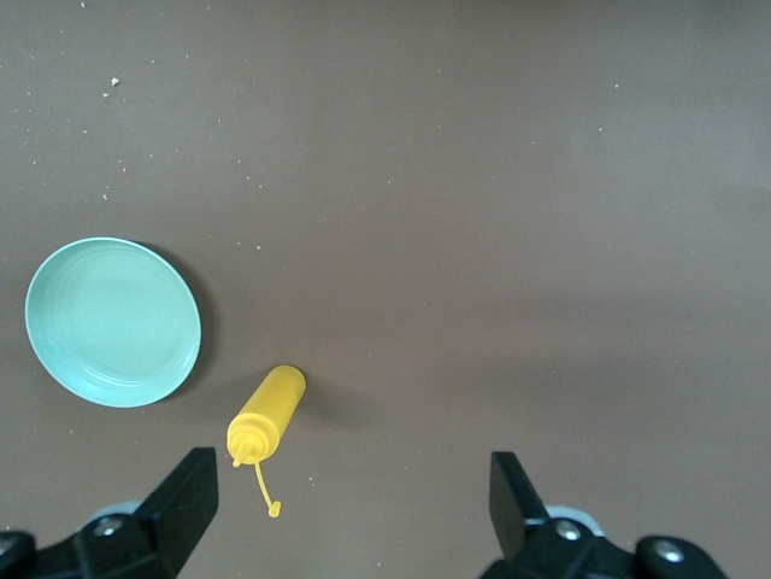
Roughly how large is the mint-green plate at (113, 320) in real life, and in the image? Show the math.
Physical size ≈ 19.8 cm
Opposite edges: (48, 257), (177, 386)
Size in the image = √((177 − 48)² + (386 − 257)²) = 182 px
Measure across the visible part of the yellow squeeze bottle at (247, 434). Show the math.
Physical size ≈ 4.7 cm
Opposite edges: (227, 430), (279, 441)
Size in the image = √((279 − 227)² + (441 − 430)²) = 53 px
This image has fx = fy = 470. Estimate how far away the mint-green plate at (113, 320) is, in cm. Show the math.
Distance from the camera = focal length × physical size ÷ size in the image = 470 × 19.8 ÷ 182 = 51.1 cm
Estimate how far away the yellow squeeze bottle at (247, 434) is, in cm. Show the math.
Distance from the camera = focal length × physical size ÷ size in the image = 470 × 4.7 ÷ 53 = 41.7 cm
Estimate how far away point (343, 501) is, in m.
0.590
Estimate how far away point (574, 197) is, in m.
0.511
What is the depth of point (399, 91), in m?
0.492
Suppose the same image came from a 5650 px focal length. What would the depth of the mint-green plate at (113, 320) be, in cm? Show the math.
Distance from the camera = focal length × physical size ÷ size in the image = 5650 × 19.8 ÷ 182 = 614.7 cm
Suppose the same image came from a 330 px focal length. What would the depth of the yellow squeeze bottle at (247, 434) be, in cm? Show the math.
Distance from the camera = focal length × physical size ÷ size in the image = 330 × 4.7 ÷ 53 = 29.3 cm
